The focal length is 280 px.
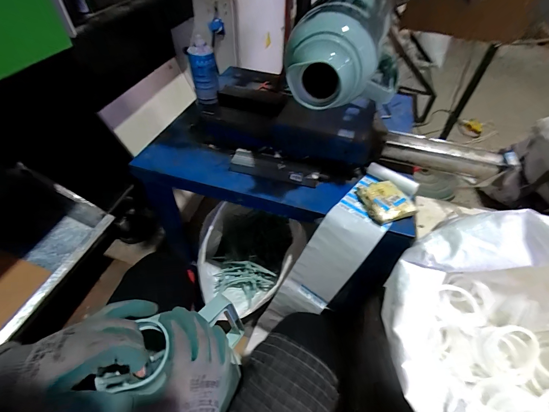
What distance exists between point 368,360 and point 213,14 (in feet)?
4.597

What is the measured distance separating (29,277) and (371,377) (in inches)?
42.02

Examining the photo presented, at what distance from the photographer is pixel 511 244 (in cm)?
37.2

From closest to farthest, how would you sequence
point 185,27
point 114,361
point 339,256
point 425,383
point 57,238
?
point 114,361 < point 425,383 < point 339,256 < point 57,238 < point 185,27

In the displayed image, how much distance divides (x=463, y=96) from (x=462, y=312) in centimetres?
122.3

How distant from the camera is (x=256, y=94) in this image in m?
0.743

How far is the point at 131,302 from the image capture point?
35.6 cm

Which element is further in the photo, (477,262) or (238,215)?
(238,215)

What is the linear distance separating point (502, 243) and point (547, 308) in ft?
0.397

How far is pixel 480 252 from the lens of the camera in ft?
1.247

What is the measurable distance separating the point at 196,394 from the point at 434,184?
65.38 inches

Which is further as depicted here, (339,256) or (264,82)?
(264,82)

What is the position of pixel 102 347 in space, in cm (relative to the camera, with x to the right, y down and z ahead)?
(-16.7, 13.8, 27.6)

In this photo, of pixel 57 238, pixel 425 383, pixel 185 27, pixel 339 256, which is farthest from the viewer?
pixel 185 27

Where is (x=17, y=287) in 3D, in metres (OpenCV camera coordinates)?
(-0.758, 0.240, 0.838)

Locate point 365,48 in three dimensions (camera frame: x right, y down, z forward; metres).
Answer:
(0.140, -0.242, 0.436)

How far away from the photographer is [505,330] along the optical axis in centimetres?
39.8

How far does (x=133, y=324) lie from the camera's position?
328 mm

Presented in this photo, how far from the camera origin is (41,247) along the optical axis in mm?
925

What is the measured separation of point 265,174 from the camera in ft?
2.127

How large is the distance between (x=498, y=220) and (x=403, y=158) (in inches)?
11.86

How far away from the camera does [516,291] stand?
1.360ft

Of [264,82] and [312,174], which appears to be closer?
[312,174]
